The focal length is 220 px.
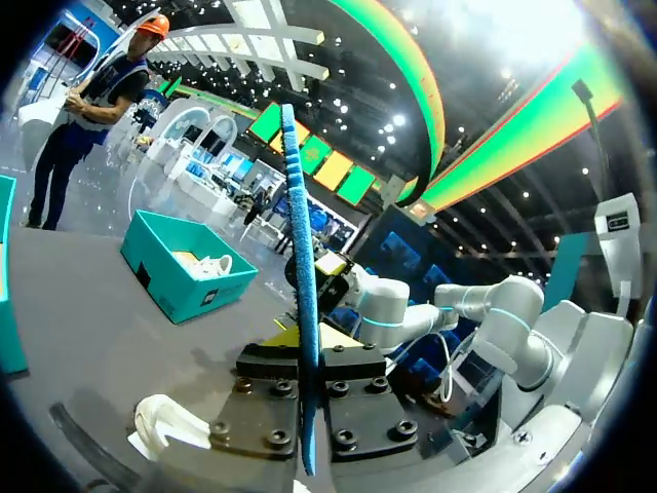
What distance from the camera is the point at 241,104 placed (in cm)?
694.3

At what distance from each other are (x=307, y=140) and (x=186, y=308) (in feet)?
26.550

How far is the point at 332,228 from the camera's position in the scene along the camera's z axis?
7.048 metres

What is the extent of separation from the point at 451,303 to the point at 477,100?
4846 millimetres

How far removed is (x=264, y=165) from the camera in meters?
7.053

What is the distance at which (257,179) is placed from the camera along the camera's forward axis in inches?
276.75

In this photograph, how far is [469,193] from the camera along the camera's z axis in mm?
4383

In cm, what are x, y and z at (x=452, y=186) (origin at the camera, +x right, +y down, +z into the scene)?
(344.4, -151.4, 476.4)

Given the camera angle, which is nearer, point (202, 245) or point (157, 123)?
point (202, 245)

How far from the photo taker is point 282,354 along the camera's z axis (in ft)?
0.277

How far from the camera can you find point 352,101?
205.63 inches

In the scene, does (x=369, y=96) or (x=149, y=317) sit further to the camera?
(x=369, y=96)

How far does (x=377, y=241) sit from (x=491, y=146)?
11.095 ft

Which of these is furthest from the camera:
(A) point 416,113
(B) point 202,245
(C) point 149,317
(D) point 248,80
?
(D) point 248,80

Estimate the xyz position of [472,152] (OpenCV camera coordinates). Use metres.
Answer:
(3.239, -1.951, 3.459)

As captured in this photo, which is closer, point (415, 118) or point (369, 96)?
point (415, 118)

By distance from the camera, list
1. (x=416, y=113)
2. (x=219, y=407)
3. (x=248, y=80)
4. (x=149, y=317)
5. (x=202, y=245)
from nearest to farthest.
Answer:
(x=219, y=407)
(x=149, y=317)
(x=202, y=245)
(x=416, y=113)
(x=248, y=80)

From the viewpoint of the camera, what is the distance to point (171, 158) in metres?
4.419

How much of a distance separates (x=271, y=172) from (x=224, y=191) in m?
2.187

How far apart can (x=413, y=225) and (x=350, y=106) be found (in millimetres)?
5073

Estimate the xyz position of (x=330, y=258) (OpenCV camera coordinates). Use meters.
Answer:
(0.012, 0.016, 0.260)

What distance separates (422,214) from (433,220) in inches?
37.80

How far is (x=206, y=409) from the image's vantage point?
0.264m
